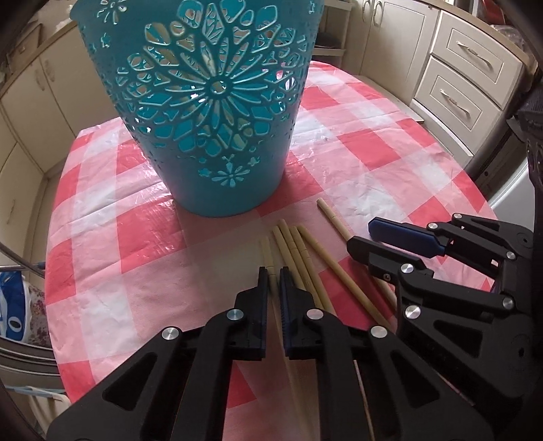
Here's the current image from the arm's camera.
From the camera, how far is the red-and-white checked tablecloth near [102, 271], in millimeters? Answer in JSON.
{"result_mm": 121}

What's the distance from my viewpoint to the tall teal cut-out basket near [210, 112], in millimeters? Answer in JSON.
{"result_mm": 73}

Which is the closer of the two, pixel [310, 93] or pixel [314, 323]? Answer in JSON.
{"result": "pixel [314, 323]"}

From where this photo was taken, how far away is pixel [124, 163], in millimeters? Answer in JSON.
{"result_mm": 177}

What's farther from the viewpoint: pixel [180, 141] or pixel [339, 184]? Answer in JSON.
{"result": "pixel [339, 184]"}

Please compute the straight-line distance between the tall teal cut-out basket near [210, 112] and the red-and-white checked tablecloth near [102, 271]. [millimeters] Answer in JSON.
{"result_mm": 145}

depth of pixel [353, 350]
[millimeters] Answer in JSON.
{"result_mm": 64}

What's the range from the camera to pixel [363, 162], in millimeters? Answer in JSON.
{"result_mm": 186}

